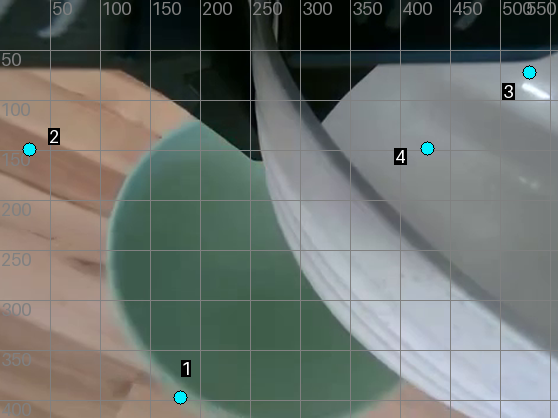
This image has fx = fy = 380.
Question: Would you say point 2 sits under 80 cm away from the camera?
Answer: yes

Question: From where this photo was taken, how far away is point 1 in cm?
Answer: 28.3 cm

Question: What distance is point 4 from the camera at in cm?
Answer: 13.2 cm

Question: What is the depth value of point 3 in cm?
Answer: 13.6 cm

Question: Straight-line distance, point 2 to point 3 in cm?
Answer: 36.8 cm

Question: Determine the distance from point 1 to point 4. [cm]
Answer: 25.2 cm

